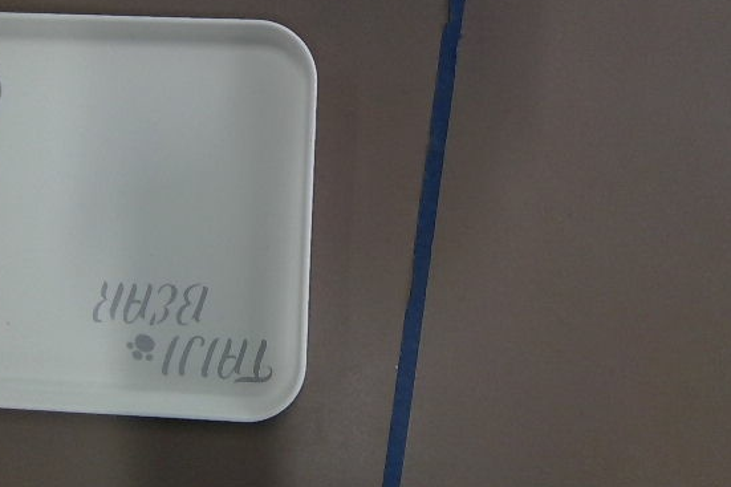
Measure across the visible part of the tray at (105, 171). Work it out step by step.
Actual size ≈ 22.4 cm
Edges: (95, 412), (106, 16)
Size in the image = √((106 - 95)² + (412 - 16)²) = 396 px
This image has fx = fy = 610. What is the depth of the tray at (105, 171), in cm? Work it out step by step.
Depth = focal length × actual size / size in the image = 610 × 22.4 / 396 = 34.5 cm
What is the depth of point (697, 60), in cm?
34.0
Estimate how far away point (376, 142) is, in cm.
34.6
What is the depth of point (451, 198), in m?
0.346
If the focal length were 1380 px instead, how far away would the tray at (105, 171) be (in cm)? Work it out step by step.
Depth = focal length × actual size / size in the image = 1380 × 22.4 / 396 = 78.1 cm
